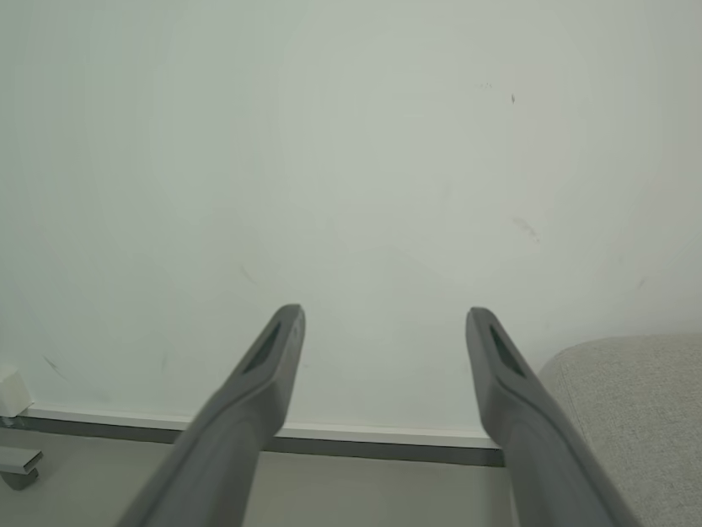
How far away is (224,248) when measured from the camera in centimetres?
64.7

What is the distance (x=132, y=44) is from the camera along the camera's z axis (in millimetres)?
564

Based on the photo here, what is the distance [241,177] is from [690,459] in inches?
22.88

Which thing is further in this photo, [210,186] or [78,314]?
[78,314]

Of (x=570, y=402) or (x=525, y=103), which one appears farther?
(x=525, y=103)

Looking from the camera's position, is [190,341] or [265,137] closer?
[265,137]

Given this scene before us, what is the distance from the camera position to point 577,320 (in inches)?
22.22

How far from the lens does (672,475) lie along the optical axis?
0.853 ft

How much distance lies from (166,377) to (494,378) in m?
0.798

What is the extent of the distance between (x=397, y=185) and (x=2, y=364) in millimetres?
871

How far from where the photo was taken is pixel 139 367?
0.777 m

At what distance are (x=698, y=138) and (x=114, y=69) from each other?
768 millimetres

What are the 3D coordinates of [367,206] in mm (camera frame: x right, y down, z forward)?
(23, -80, 573)

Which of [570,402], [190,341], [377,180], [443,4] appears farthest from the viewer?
[190,341]

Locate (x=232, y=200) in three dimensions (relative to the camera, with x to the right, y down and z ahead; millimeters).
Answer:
(-172, -92, 614)

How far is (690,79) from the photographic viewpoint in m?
0.427

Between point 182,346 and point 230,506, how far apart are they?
0.726 meters

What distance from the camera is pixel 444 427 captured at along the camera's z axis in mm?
685

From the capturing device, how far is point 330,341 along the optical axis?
668mm

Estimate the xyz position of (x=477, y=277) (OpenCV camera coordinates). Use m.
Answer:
(0.180, 0.021, 0.575)

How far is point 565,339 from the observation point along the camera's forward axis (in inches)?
22.74

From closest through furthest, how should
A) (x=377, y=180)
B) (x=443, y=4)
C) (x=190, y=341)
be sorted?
1. (x=443, y=4)
2. (x=377, y=180)
3. (x=190, y=341)

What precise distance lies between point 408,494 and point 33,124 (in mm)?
813
